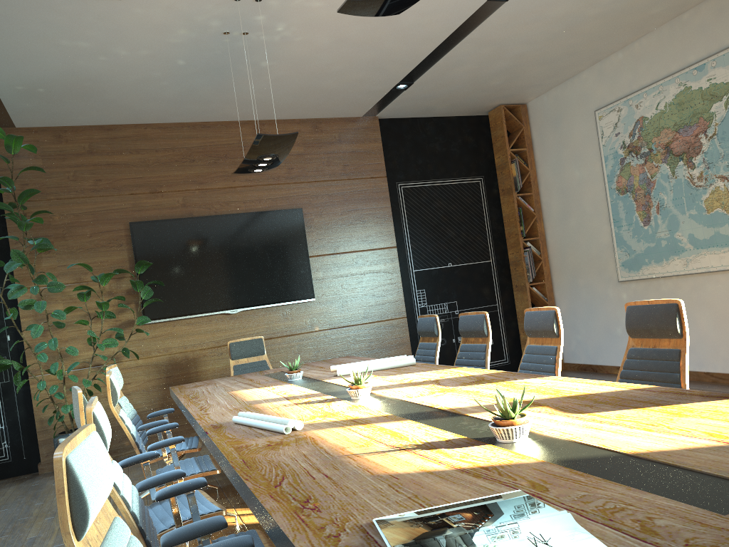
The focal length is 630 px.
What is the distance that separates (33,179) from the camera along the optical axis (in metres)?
6.84

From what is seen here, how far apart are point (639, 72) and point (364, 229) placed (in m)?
3.62

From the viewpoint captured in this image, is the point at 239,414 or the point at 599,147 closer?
the point at 239,414

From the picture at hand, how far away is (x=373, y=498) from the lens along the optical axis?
1.74 metres

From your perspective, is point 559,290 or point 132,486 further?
point 559,290

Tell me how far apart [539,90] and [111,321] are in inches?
237

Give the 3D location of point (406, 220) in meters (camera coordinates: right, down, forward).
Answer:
(0.57, -1.11, 8.50)

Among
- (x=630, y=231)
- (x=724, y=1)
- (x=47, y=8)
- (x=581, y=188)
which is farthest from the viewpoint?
(x=581, y=188)

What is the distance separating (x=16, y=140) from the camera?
5554 millimetres

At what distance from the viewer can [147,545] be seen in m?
2.13

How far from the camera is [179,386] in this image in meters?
5.80

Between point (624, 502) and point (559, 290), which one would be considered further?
point (559, 290)

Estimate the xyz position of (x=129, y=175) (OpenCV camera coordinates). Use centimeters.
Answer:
(-268, -145, 719)

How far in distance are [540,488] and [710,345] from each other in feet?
19.0

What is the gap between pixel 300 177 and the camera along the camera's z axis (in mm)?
7892

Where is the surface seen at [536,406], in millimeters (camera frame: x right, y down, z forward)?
(722, 435, 2650)

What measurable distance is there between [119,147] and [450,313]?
4.66m

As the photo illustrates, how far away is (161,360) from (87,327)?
2.84 ft

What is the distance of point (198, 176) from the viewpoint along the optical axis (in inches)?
294

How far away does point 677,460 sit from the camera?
1.69 metres

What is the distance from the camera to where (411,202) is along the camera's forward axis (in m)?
8.53

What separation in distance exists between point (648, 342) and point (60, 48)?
492 cm

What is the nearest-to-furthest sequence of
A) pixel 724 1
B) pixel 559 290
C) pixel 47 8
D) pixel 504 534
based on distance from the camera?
pixel 504 534
pixel 47 8
pixel 724 1
pixel 559 290
